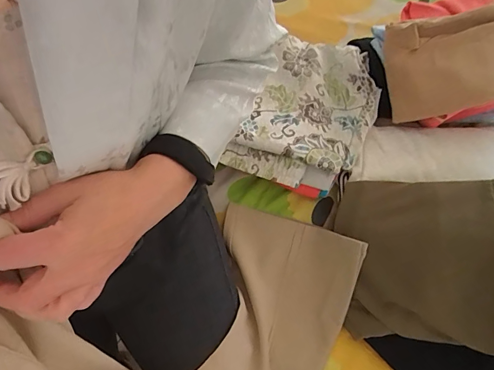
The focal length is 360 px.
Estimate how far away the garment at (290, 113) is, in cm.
63.8
